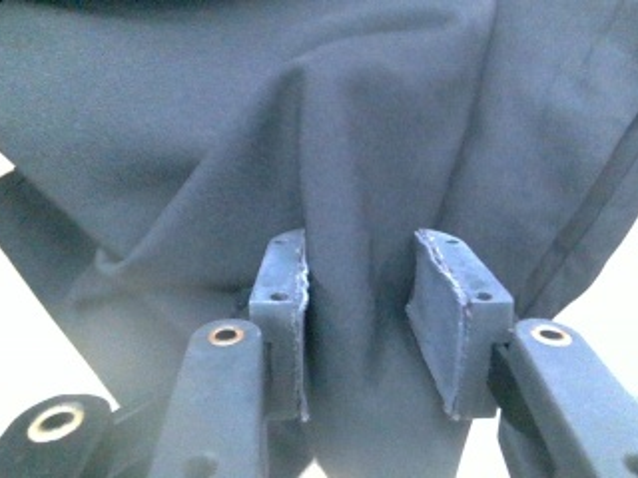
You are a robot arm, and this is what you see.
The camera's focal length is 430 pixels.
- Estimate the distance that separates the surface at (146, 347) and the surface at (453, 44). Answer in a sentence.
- That's roughly 14.2 centimetres.
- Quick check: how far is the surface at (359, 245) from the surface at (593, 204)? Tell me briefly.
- About 9.3 centimetres apart.
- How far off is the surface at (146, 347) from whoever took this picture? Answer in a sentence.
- That's 15.7 centimetres.
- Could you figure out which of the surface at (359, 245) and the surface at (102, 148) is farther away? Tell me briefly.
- the surface at (102, 148)
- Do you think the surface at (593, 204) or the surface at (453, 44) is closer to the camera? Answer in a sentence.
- The surface at (453, 44) is nearer.
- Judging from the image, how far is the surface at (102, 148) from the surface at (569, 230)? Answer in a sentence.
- It's about 15.6 centimetres.
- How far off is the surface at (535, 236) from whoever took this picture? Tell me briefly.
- Looks like 13.6 centimetres.
